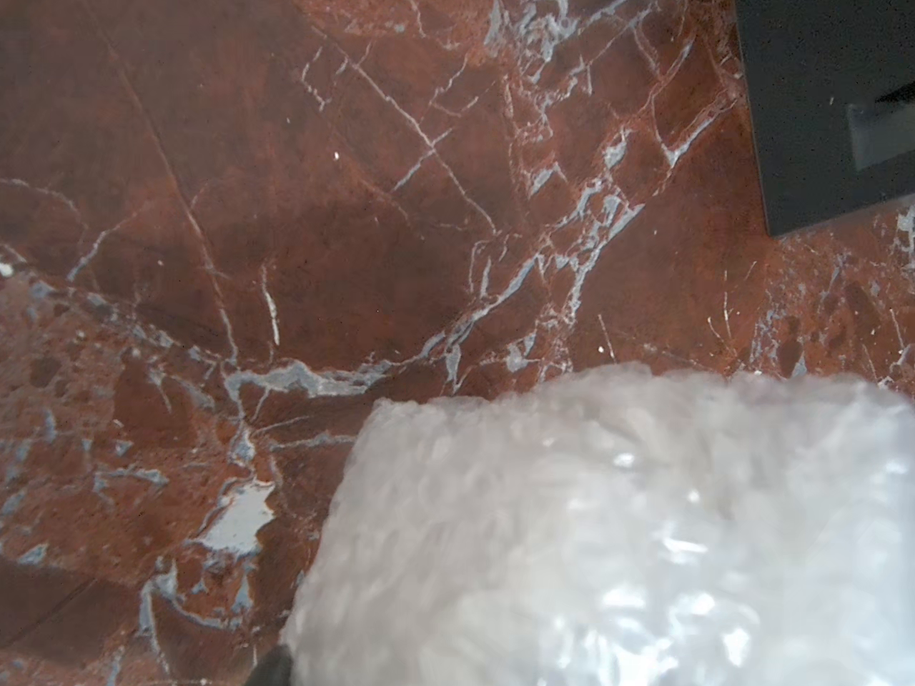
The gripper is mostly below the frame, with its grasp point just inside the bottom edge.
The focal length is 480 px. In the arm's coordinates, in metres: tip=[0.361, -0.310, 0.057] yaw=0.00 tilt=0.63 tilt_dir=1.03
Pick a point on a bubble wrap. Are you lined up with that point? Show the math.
Bubble wrap: pixel (820, 624)
Where the gripper would land if lowered vertically: (336, 596)
Offset right in the picture ≈ 0.039 m
Offset up in the picture ≈ 0.021 m, after correcting for the viewing angle (in raw pixels, the point is below the landing spot)
Picture right, in the arm's axes = (cos(yaw), sin(yaw)) = (cos(0.00), sin(0.00)) = (1.000, 0.000)
Picture up, in the arm's axes = (-sin(yaw), cos(yaw)) = (0.000, 1.000)
Move = offset right × picture right + offset up × picture up = 0.039 × (1.000, 0.000) + 0.021 × (0.000, 1.000) = (0.039, 0.021) m
Goal = tip + move = (0.361, -0.310) + (0.039, 0.021) = (0.400, -0.289) m
Distance to move = √(0.039² + 0.021²) = 0.044 m
Lined up (within 0.02 m)? 0.044 ≥ 0.02, so no
